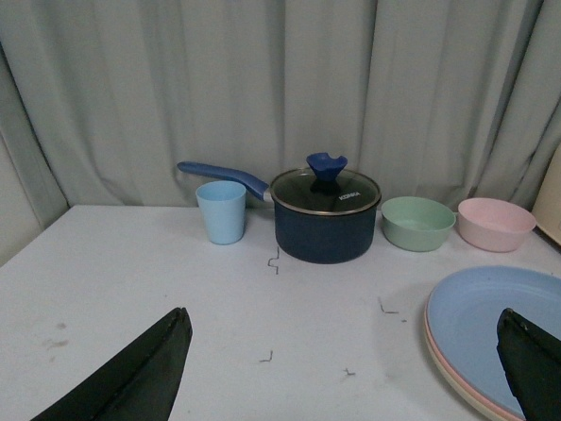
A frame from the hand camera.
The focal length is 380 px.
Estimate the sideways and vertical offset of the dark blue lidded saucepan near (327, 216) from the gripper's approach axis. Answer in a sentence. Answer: In the gripper frame, pointing the fingers straight at the dark blue lidded saucepan near (327, 216) calls for a shift of 26 millimetres to the right and 165 millimetres down.
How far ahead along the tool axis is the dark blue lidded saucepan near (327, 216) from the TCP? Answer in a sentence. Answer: The approach-axis offset between the TCP and the dark blue lidded saucepan near (327, 216) is 370 millimetres.
